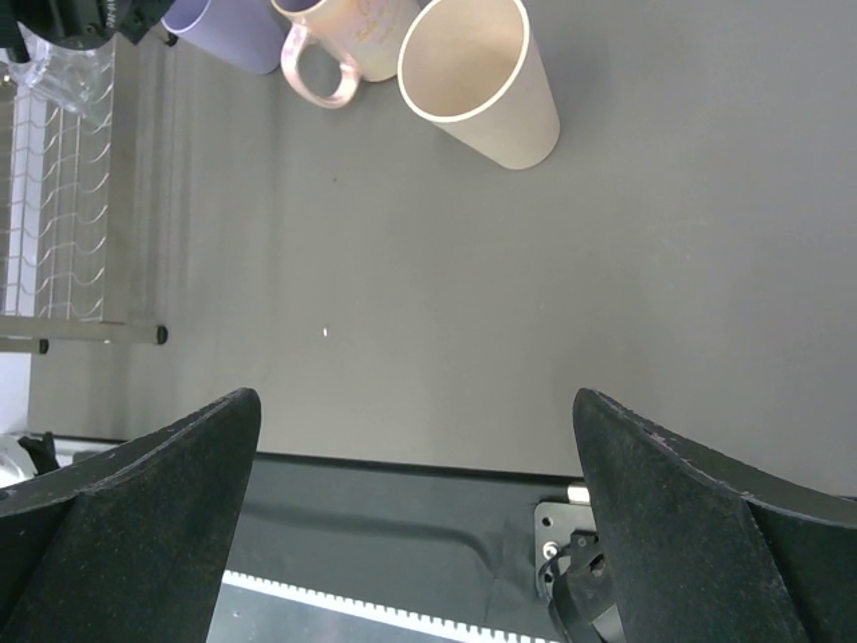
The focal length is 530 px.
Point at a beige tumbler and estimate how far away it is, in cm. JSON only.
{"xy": [472, 70], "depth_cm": 38.2}
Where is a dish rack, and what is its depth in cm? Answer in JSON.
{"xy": [67, 248], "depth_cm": 68.6}
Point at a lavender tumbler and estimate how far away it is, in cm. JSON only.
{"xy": [239, 32], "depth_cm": 50.8}
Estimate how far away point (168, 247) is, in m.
0.633
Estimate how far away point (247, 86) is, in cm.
59.1
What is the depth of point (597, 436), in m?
0.128
